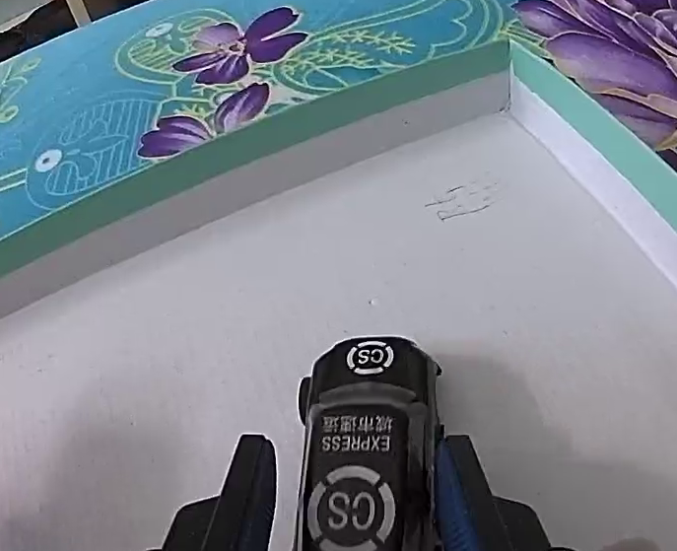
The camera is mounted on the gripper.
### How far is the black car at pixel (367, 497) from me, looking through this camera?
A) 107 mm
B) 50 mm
A)

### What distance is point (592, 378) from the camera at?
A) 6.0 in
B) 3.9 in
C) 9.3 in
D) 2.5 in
A)

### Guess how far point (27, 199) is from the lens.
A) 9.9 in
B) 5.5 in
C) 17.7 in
A)

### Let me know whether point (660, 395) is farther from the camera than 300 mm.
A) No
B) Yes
A)

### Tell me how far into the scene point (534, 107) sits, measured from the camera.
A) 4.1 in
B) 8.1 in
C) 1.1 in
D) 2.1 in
B)

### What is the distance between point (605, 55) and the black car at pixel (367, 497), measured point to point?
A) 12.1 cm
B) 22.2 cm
B)

